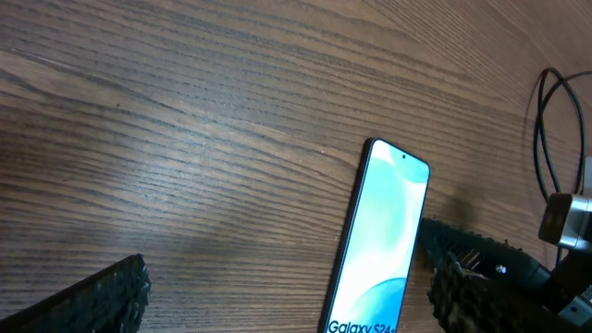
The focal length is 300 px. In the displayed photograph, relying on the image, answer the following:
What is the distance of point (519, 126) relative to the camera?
37.2cm

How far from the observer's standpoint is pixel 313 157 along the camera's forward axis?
211mm

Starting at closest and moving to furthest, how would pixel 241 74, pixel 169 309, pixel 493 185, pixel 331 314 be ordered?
1. pixel 169 309
2. pixel 241 74
3. pixel 331 314
4. pixel 493 185

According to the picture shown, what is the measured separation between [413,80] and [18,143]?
0.27 meters

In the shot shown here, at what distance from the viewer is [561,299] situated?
0.641 ft

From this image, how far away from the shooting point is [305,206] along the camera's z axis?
0.683 ft

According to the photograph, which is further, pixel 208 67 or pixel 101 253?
pixel 208 67

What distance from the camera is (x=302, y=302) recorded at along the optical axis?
20.7 cm

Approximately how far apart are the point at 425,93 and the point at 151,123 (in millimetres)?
232

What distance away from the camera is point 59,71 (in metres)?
0.14

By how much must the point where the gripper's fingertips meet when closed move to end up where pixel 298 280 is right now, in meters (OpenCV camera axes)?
(0.002, 0.044, 0.110)

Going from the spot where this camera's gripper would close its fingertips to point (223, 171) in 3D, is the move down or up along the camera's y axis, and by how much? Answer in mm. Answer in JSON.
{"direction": "up", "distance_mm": 31}

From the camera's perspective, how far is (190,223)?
168 mm

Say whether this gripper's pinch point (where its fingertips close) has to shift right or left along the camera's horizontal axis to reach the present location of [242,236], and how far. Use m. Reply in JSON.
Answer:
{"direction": "left", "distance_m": 0.032}

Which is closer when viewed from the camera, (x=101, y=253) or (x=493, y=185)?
(x=101, y=253)

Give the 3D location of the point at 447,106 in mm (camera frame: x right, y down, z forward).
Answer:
(148, -60, 294)

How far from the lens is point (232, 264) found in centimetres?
18.1

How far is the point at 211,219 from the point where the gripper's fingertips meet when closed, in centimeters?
9.3

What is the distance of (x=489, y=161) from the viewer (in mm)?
336

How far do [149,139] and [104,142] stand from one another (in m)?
0.02

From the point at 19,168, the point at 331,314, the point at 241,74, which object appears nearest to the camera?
the point at 19,168

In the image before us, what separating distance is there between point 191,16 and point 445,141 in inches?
9.69

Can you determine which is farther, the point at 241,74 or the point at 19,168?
the point at 241,74

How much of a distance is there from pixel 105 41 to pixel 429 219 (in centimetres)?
26.4

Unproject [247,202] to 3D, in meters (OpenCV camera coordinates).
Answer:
(-0.030, 0.021, 0.186)

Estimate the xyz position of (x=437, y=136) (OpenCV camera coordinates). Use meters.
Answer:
(0.135, -0.030, 0.286)

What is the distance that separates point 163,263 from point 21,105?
98mm
